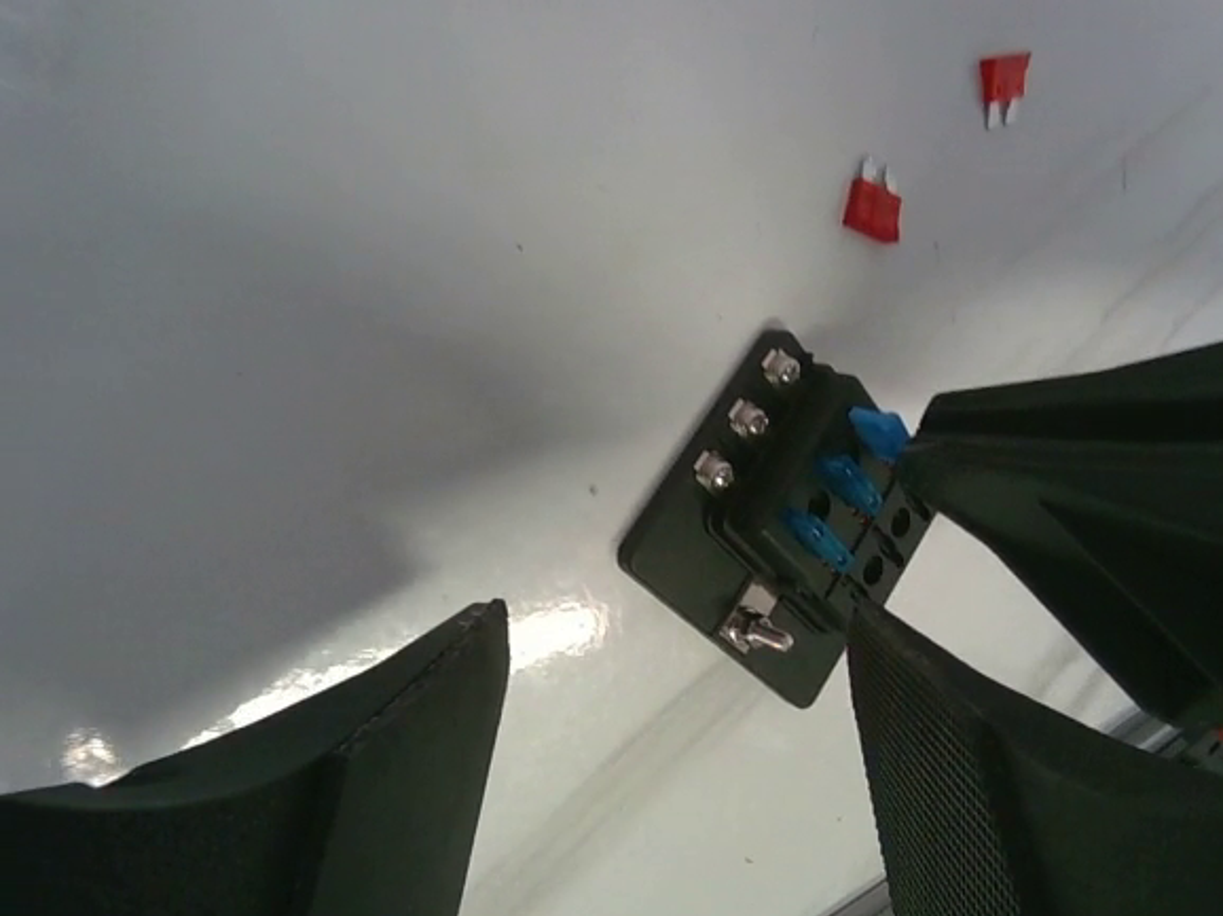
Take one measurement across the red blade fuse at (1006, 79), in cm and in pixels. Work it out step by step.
Real span ≈ 1.8 cm
Edges: (1004, 56), (1011, 121)
Span in pixels = sqrt((1011 - 1004)^2 + (121 - 56)^2) = 65 px
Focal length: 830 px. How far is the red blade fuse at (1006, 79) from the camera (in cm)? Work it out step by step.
Depth = focal length * real span / span in pixels = 830 * 1.8 / 65 = 23.0 cm
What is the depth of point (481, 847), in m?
0.18
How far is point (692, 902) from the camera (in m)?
0.23
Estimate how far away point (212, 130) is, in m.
0.12
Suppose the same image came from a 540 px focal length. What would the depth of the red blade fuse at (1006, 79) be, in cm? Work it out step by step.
Depth = focal length * real span / span in pixels = 540 * 1.8 / 65 = 15.0 cm
